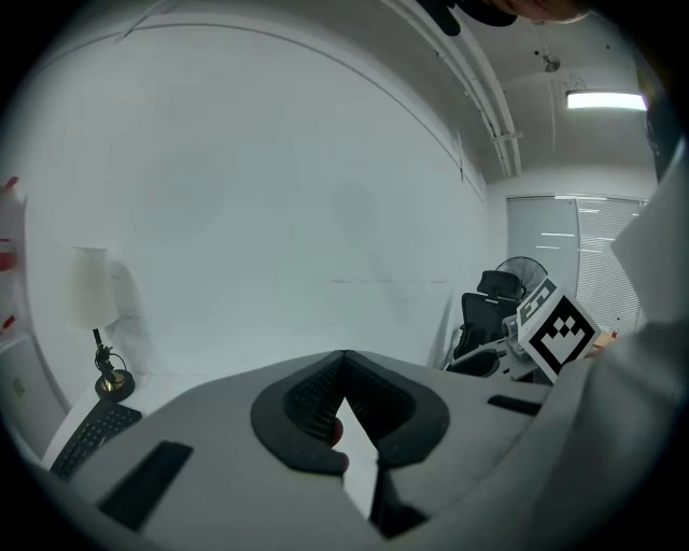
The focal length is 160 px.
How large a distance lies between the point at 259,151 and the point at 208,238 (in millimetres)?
302

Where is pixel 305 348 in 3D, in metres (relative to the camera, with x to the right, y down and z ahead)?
(-0.140, 0.271, 0.548)

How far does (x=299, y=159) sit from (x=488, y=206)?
2.75 m

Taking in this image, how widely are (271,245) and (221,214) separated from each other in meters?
0.17

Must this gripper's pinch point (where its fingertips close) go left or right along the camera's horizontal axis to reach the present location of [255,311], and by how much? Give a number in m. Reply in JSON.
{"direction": "left", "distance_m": 0.274}

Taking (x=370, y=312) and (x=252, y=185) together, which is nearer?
(x=252, y=185)

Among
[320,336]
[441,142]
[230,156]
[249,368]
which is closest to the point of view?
[230,156]

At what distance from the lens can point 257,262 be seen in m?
0.44

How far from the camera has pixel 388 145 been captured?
0.66m

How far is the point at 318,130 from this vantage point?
0.48 meters

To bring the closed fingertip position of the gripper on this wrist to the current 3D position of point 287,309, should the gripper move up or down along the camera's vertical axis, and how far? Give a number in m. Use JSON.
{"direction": "down", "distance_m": 0.064}

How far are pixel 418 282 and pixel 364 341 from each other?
45.6cm

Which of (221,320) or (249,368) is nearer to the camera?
(221,320)

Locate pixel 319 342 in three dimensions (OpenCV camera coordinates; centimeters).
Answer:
(-9.3, 26.1, 57.8)

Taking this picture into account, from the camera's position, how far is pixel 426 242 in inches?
35.12

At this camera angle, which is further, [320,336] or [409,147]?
[409,147]

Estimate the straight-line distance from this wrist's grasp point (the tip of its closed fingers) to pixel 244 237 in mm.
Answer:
445

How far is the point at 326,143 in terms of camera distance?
505 millimetres

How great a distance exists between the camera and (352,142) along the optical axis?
0.56 meters

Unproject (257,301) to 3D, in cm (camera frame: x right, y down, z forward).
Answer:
(-25.8, 8.6, 45.0)

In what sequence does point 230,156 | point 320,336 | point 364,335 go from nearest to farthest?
point 230,156, point 320,336, point 364,335

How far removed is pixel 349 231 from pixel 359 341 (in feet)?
1.54

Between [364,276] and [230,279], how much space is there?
0.47m

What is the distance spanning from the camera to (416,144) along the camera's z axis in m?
0.78

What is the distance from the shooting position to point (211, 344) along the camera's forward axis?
380 mm

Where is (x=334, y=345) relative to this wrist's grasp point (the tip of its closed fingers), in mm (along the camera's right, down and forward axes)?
(-47, 238, 506)

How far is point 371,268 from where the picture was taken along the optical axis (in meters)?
0.67
